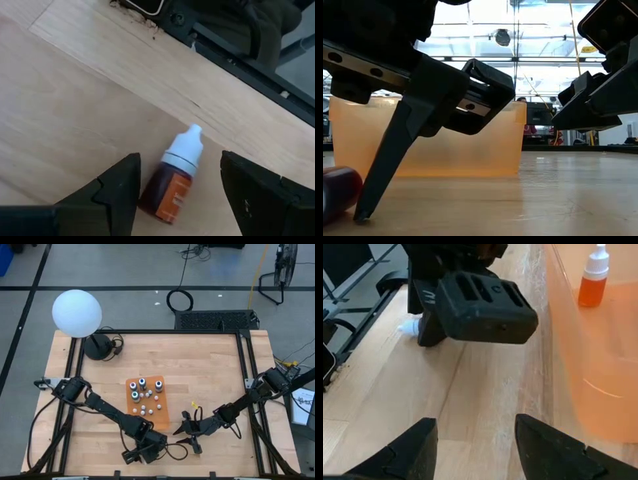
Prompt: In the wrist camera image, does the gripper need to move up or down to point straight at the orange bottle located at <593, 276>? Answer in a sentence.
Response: Shift up.

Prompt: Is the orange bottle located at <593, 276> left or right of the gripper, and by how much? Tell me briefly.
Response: Approximately 99 millimeters to the right.

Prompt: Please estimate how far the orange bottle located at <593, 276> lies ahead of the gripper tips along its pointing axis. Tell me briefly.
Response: Around 120 millimeters forward.

